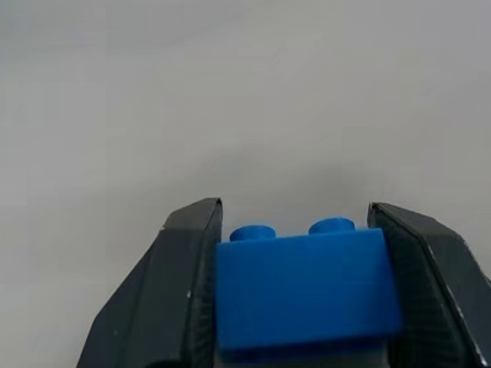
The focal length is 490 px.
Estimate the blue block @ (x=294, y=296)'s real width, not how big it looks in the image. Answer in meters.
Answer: 0.020 metres.
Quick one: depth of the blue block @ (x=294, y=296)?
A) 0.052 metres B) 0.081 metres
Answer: B
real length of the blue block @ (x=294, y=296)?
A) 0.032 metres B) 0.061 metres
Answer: A
